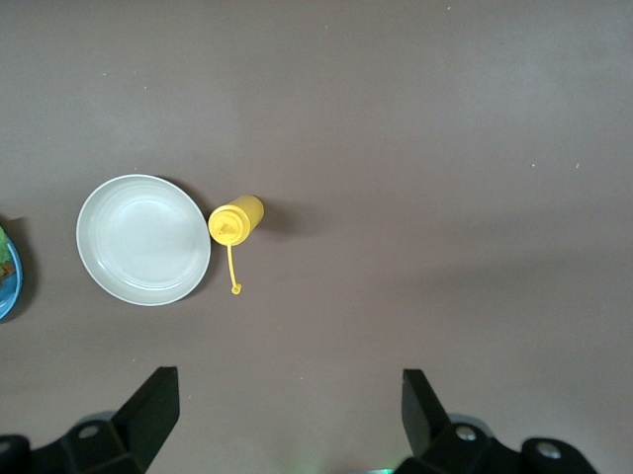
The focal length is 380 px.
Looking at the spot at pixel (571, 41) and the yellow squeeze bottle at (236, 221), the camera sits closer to the yellow squeeze bottle at (236, 221).
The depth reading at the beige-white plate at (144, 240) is 22.8 inches.
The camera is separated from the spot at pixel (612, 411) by 25.2 inches.
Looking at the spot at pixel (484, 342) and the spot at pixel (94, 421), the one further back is the spot at pixel (484, 342).
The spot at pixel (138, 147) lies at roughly 21.9 inches from the camera.
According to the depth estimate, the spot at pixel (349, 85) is 21.1 inches from the camera.
